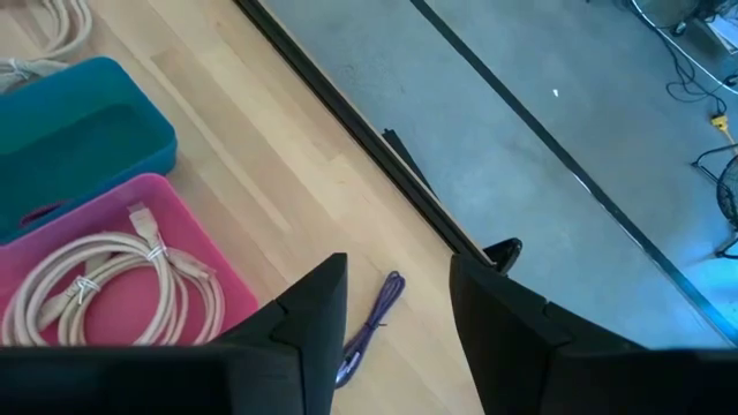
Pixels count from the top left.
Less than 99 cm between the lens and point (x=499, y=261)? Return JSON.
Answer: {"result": true}
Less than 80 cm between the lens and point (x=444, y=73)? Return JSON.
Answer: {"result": false}
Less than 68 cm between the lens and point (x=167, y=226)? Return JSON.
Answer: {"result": true}
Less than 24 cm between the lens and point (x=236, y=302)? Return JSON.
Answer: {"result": false}
